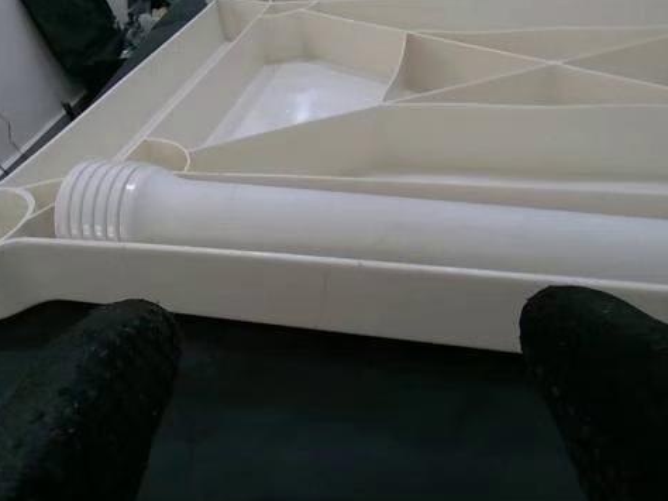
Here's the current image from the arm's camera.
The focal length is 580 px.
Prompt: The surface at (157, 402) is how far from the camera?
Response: Measured from the camera, the surface at (157, 402) is 3.3 in away.

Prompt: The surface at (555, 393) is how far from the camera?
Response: Measured from the camera, the surface at (555, 393) is 3.5 in away.

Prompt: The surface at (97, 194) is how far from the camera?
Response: Measured from the camera, the surface at (97, 194) is 7.8 in away.

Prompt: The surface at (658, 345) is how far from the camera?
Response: Measured from the camera, the surface at (658, 345) is 2.9 in away.

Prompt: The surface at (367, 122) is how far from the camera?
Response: Measured from the camera, the surface at (367, 122) is 9.8 in away.

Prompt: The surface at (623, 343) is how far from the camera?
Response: Measured from the camera, the surface at (623, 343) is 3.0 in away.

